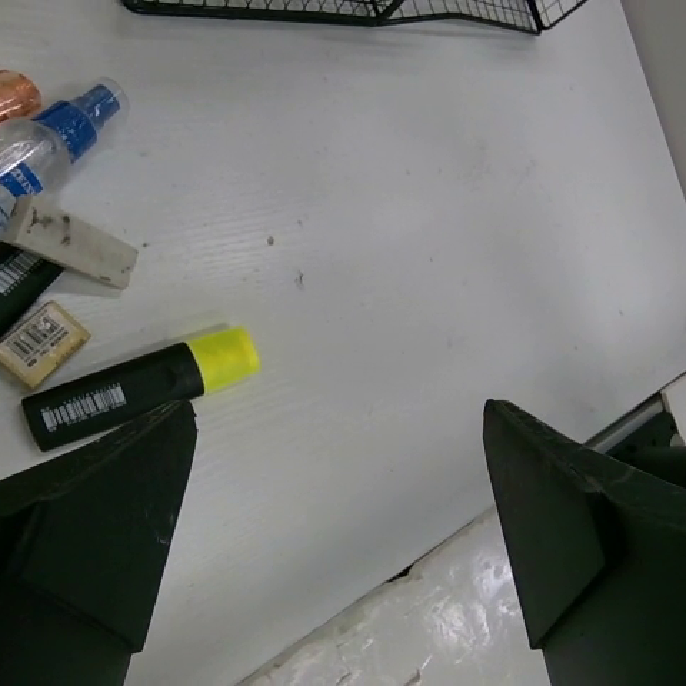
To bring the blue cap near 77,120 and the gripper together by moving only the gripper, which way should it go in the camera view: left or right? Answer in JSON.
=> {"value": "left"}
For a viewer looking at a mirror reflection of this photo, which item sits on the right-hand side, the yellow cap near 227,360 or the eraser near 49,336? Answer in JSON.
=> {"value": "the eraser"}
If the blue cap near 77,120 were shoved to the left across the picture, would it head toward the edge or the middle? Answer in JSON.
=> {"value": "the edge"}
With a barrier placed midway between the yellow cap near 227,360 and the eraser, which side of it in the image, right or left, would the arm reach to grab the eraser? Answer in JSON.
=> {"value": "left"}
